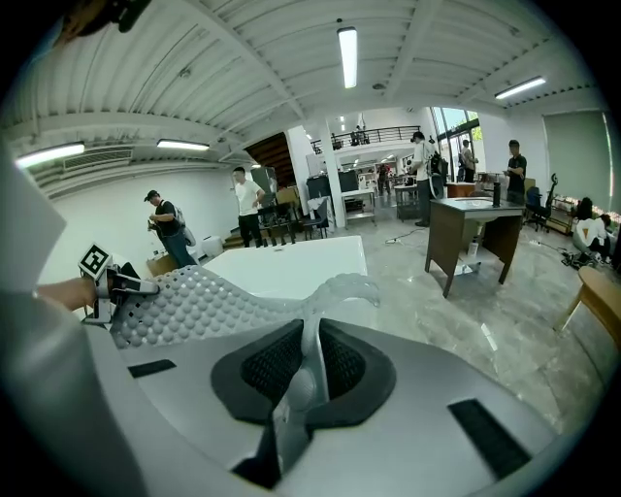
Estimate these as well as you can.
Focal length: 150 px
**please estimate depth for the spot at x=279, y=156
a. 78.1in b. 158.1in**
b. 158.1in

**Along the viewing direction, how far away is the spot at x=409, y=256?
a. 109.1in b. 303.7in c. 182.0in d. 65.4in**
d. 65.4in

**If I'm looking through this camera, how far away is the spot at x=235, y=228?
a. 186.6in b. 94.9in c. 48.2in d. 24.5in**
a. 186.6in

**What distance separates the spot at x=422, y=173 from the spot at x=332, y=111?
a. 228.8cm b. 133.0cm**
a. 228.8cm

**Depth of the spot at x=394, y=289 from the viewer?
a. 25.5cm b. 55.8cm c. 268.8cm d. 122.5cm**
d. 122.5cm

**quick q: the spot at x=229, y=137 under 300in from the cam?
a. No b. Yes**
b. Yes

